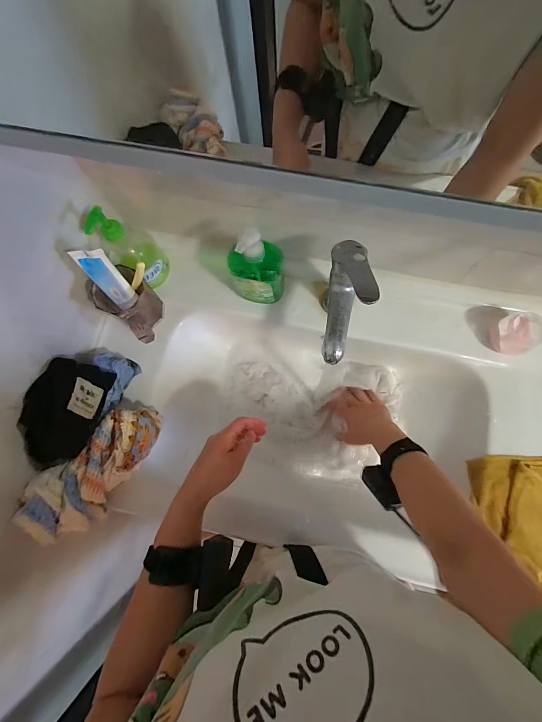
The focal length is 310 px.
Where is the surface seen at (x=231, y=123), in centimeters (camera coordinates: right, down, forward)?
(-11.4, -71.1, 93.0)

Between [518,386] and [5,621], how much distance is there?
0.863 m

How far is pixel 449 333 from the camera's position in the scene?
53.8 centimetres

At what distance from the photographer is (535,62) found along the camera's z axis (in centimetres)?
34.3

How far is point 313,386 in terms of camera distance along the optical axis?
0.622m

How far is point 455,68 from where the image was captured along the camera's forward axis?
37.5 centimetres

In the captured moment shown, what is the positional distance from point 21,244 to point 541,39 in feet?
2.089

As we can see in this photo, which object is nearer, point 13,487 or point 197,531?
point 197,531

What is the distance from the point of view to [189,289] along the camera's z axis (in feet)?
1.918

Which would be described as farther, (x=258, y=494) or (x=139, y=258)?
(x=258, y=494)

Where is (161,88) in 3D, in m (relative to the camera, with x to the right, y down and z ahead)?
(-0.195, -0.491, 0.565)

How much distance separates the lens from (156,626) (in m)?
0.315

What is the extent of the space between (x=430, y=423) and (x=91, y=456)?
0.558 meters

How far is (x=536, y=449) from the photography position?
483mm

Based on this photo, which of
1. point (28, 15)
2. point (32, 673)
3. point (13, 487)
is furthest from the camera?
point (32, 673)

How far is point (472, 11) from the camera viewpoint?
0.328 m

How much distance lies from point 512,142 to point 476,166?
46 millimetres

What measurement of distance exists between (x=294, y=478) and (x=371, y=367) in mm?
263

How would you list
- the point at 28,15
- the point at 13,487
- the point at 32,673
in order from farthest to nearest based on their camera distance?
the point at 32,673 → the point at 13,487 → the point at 28,15

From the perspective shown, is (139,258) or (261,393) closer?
(139,258)

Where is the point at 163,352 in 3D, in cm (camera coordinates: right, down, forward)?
(-19.0, -1.5, 56.3)

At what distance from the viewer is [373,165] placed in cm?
58.2

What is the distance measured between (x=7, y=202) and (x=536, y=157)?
6.442 ft
